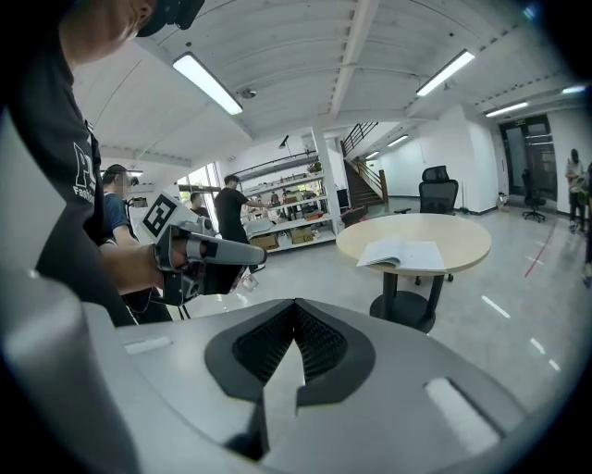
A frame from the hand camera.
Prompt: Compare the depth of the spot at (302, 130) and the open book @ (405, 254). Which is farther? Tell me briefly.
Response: The spot at (302, 130), by depth.

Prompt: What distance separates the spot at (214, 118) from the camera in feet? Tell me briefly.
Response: I'd estimate 6.1 ft.

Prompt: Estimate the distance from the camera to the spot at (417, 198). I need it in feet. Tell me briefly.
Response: That's 14.1 ft.

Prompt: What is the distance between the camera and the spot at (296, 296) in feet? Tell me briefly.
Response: Depth: 5.1 ft.

